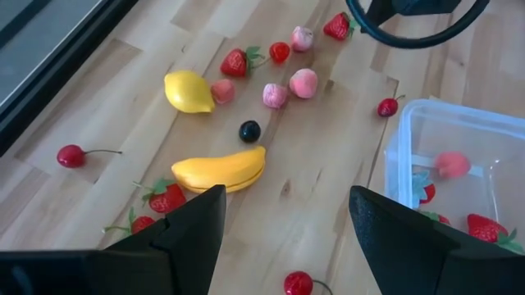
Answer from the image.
> Is the dark berry's width under 1.6 inches?
yes
> How long would a straight line from the banana at pixel column 219, row 170 to the lemon at pixel column 189, row 91 be?
3.5 inches
